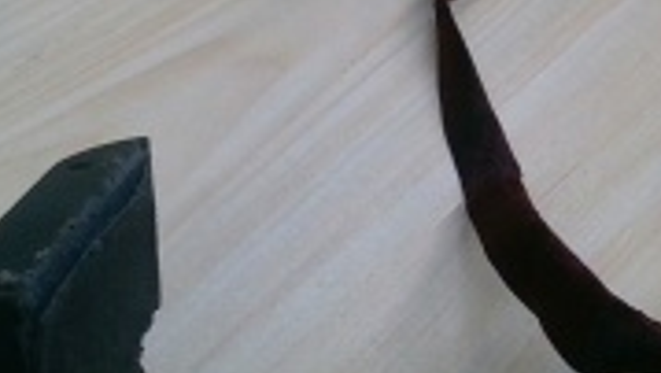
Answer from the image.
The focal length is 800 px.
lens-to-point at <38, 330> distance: 0.068 meters
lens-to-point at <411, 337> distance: 0.171 meters
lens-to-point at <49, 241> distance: 0.075 meters
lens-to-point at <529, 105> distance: 0.208 meters
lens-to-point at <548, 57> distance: 0.218 meters
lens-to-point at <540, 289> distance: 0.153 meters
